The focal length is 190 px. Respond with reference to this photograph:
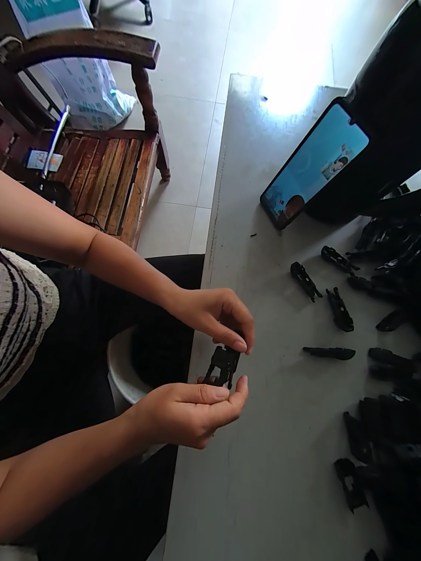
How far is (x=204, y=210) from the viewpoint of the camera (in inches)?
39.93

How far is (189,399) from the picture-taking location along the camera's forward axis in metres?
0.19

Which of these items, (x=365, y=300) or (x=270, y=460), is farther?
(x=365, y=300)

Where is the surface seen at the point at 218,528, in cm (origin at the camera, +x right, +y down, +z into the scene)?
(1.0, 31.8, 23.9)

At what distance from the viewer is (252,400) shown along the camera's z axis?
281 mm

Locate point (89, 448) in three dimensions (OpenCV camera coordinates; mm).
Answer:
(-133, 184, 204)

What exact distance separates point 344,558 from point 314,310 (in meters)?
0.32

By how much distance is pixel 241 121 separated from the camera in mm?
417

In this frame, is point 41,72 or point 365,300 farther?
point 41,72

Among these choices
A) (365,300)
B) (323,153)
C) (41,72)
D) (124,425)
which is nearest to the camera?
(124,425)

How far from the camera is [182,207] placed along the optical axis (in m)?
1.00

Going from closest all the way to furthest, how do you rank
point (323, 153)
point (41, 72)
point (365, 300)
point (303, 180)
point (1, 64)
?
point (323, 153), point (303, 180), point (365, 300), point (1, 64), point (41, 72)

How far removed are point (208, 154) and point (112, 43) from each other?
783mm

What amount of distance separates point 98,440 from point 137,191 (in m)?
0.70

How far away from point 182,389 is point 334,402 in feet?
0.80

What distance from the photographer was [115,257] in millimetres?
279

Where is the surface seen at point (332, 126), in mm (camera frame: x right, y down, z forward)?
(153, -193, 234)

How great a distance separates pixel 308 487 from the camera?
25.9 centimetres

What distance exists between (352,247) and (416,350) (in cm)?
19.4

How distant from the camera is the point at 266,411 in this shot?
28.2 cm

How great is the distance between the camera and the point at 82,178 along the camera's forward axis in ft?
2.32

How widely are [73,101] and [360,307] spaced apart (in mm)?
1635

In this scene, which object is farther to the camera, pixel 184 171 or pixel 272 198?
pixel 184 171
